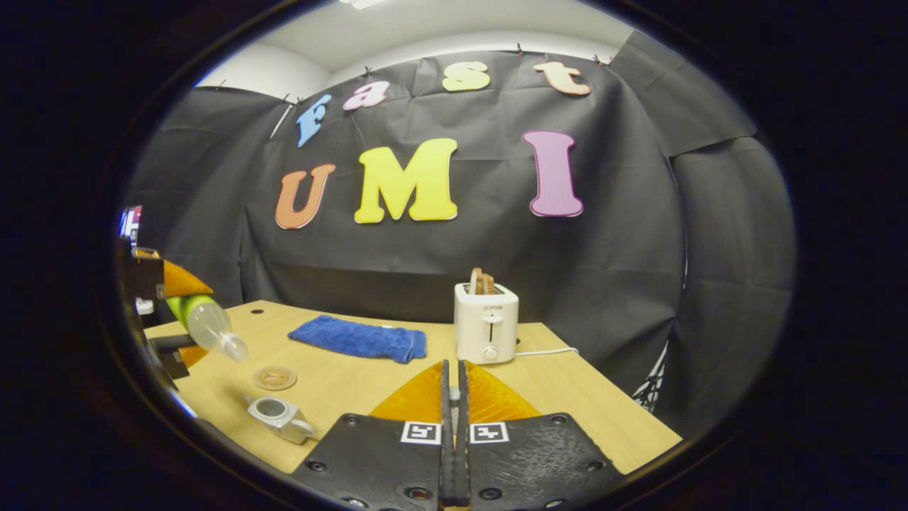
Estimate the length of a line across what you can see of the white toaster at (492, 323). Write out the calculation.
True size ≈ 12.5 cm
Endpoints: (454, 323), (516, 324)
Size in the image = √((516 - 454)² + (324 - 323)²) = 62 px
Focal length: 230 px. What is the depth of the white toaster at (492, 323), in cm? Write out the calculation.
Distance = focal length × true size / size in the image = 230 × 12.5 / 62 = 46.4 cm
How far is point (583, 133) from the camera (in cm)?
48.9
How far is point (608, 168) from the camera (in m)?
0.497
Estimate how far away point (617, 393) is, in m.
0.276
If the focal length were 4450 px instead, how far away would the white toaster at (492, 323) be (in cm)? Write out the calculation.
Distance = focal length × true size / size in the image = 4450 × 12.5 / 62 = 897.2 cm
